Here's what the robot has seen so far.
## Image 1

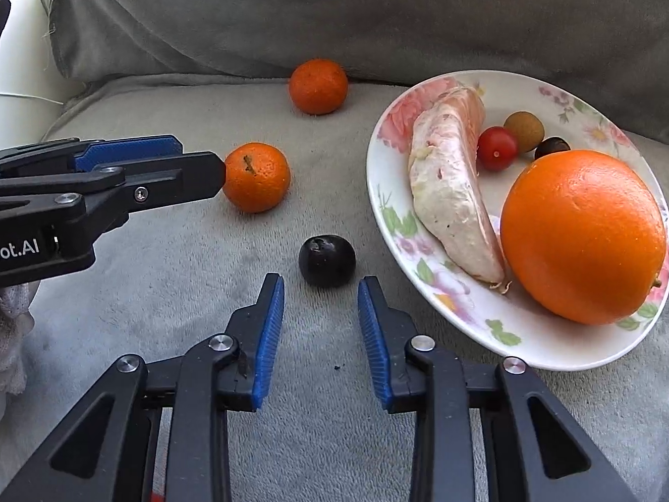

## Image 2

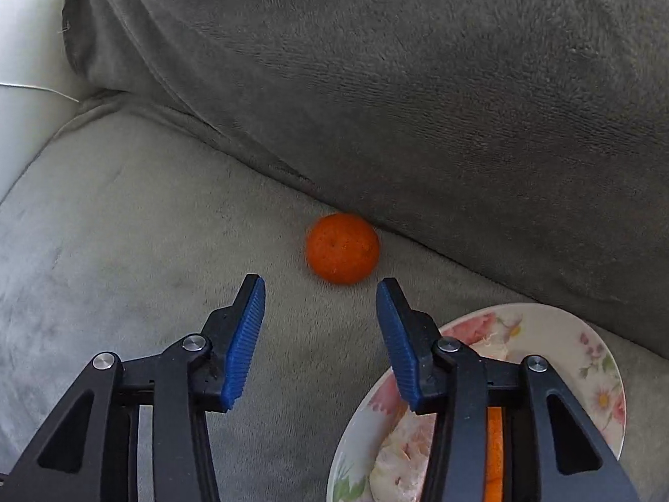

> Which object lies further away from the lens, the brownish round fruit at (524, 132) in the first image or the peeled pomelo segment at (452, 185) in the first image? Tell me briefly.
That would be the brownish round fruit.
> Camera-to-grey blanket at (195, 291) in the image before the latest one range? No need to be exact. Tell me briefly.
Depth: 14 cm.
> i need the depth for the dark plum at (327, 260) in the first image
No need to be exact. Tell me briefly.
The depth is 12 cm.
